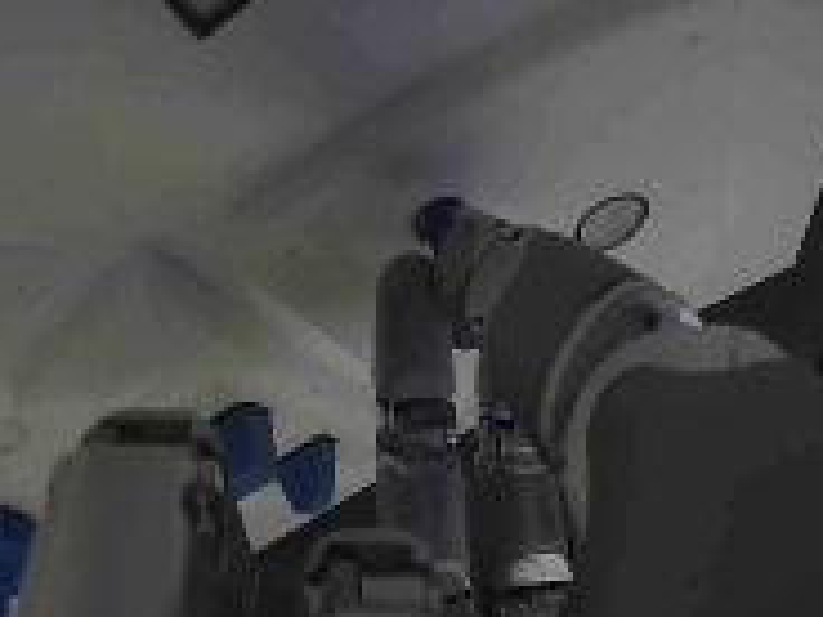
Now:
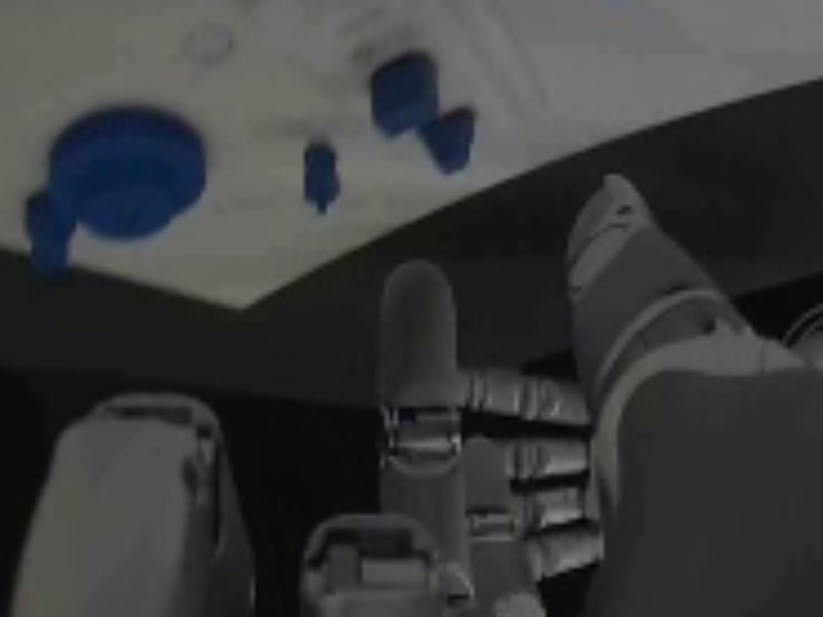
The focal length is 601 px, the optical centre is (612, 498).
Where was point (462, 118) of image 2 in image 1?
[319, 446]
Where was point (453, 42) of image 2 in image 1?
[282, 382]
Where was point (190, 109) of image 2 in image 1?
[1, 496]
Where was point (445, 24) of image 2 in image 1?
[264, 368]
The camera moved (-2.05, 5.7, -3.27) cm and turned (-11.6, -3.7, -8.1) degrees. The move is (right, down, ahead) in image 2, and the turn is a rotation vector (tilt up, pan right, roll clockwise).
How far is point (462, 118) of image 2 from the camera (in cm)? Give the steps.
Same point in image 1: (319, 446)
Lens distortion: too large to triangulate
Estimated depth ≈ 21.8 cm
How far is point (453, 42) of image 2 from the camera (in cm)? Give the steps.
Same point in image 1: (282, 382)
Lens distortion: too large to triangulate
Estimated depth ≈ 18.3 cm
